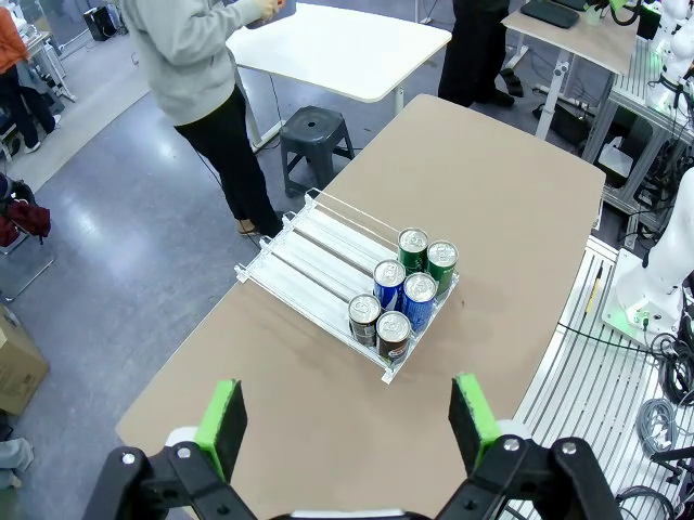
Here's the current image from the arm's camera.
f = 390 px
Is the black can at [394, 329] small enough across to fit a 2 cm opening?
(A) Yes
(B) No
=> B
Is the green can at [441, 254] small enough across to fit a 2 cm opening?
(A) No
(B) Yes
=> A
What distance is the black can at [394, 329] from the camera at?
(A) 31.8 cm
(B) 106.8 cm
(C) 58.3 cm
(D) 17.4 cm
=> C
Work out how far the green can at [441, 254] is from the camera's viewpoint.
(A) 30.6 cm
(B) 7.3 cm
(C) 62.7 cm
(D) 14.9 cm
=> C
